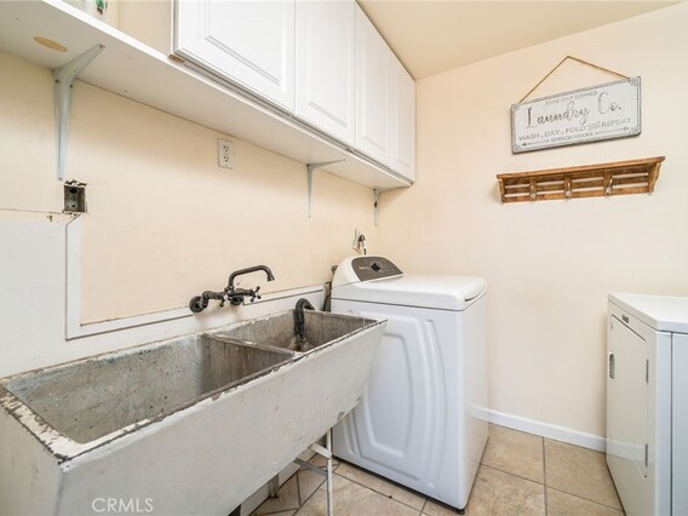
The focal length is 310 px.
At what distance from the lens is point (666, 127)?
1.77 m

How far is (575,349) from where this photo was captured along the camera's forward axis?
2.00m

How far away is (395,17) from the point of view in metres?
1.82

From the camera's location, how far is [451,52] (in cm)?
215

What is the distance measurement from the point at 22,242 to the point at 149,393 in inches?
22.2

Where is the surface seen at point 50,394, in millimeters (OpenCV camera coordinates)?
(-770, 357, 807)

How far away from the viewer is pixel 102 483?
51 centimetres

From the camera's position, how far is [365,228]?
2.49 meters

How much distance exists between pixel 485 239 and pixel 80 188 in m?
2.23

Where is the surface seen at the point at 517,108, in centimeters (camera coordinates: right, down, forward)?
(116, -100, 211)

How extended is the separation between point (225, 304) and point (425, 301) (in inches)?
36.3

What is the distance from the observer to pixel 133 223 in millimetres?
1066

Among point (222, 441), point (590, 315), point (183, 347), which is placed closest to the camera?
point (222, 441)

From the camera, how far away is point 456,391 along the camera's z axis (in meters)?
1.47

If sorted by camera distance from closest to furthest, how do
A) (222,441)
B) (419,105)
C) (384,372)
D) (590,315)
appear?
(222,441) < (384,372) < (590,315) < (419,105)

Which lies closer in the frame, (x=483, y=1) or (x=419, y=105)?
(x=483, y=1)

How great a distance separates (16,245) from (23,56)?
1.69 feet

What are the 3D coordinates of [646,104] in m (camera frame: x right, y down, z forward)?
(1.72, -0.87, 1.81)

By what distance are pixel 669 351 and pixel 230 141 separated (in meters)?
1.87

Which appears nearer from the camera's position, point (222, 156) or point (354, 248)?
point (222, 156)

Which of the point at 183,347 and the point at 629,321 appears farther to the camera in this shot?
the point at 629,321

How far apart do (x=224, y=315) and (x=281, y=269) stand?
16.0 inches

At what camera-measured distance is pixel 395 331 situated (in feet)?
5.23
